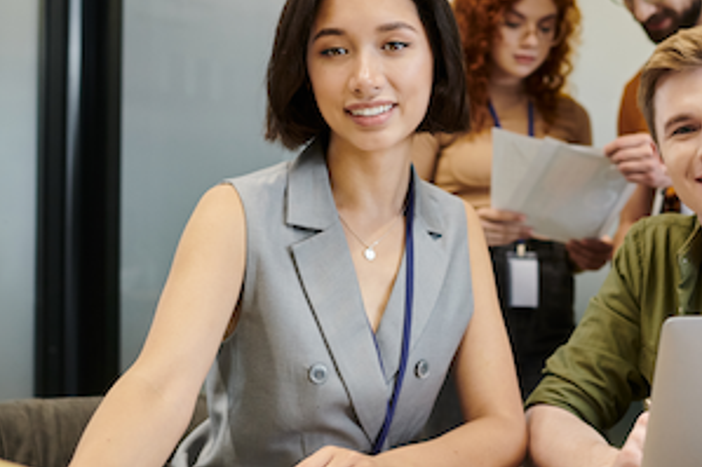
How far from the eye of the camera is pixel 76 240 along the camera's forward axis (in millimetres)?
4264

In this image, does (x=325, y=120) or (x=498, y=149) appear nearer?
(x=325, y=120)

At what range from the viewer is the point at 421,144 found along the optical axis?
9.97 ft

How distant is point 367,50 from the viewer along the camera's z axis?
1686 millimetres

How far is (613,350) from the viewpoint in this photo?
1.81 metres

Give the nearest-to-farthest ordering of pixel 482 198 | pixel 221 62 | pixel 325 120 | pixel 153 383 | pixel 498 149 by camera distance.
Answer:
pixel 153 383
pixel 325 120
pixel 498 149
pixel 482 198
pixel 221 62

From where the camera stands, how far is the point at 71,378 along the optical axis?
4210 mm

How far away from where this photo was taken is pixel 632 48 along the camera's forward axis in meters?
3.31

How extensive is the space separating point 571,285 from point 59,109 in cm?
205

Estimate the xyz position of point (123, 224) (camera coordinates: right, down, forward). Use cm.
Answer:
(-84, -3, 428)

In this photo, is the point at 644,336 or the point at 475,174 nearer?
the point at 644,336

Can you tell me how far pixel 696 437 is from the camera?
1036 millimetres

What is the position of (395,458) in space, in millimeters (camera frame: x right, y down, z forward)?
(56, 283, 1426)

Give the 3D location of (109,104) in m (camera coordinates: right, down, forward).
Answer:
(-0.89, -0.48, 4.31)

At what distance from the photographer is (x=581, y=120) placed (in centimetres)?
333

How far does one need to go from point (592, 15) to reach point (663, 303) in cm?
179

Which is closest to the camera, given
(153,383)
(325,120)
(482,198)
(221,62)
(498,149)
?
(153,383)

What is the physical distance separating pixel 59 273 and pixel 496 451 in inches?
114

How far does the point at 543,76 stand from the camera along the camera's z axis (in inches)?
131

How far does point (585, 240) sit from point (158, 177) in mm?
1729

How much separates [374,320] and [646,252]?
49 cm

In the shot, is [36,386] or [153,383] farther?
[36,386]

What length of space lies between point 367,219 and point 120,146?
2.73 meters
